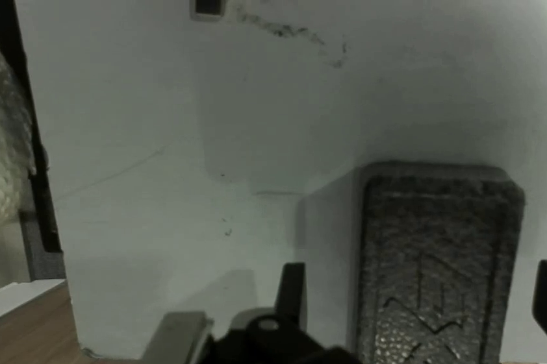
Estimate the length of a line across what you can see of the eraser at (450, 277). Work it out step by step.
Real size ~ 5.2 cm
Opposite edges: (357, 268), (511, 283)
Size in the image = sqrt((511 - 357)**2 + (283 - 268)**2) = 155 px
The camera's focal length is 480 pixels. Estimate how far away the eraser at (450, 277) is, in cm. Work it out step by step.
Distance from the camera = focal length * real size / size in the image = 480 * 5.2 / 155 = 16.1 cm
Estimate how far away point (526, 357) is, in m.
0.190
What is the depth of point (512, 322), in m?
0.188
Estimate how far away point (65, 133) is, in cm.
18.2
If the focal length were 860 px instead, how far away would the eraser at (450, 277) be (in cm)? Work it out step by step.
Distance from the camera = focal length * real size / size in the image = 860 * 5.2 / 155 = 28.9 cm
